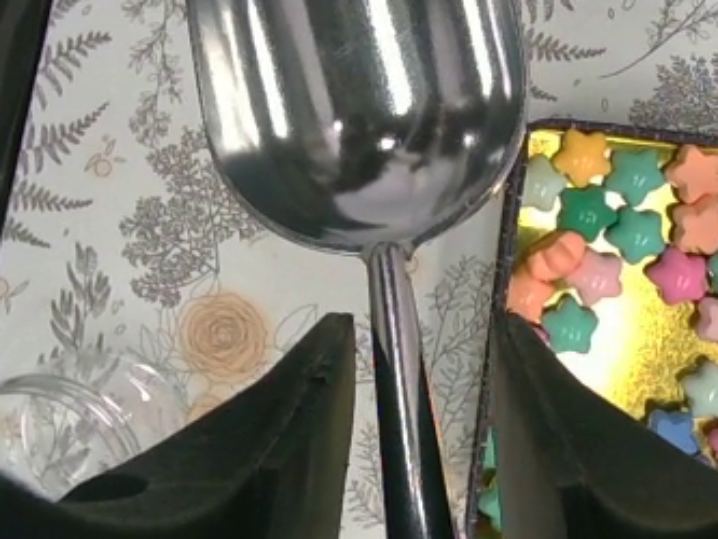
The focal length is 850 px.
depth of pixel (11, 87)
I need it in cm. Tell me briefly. Depth: 38.0 cm.
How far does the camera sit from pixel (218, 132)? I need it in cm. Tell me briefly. 14.8 cm from the camera.
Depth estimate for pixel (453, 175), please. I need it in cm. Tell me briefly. 13.6 cm, roughly.
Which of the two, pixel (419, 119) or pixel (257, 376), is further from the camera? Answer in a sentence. Pixel (257, 376) is more distant.
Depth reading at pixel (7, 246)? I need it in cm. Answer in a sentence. The depth is 39.0 cm.
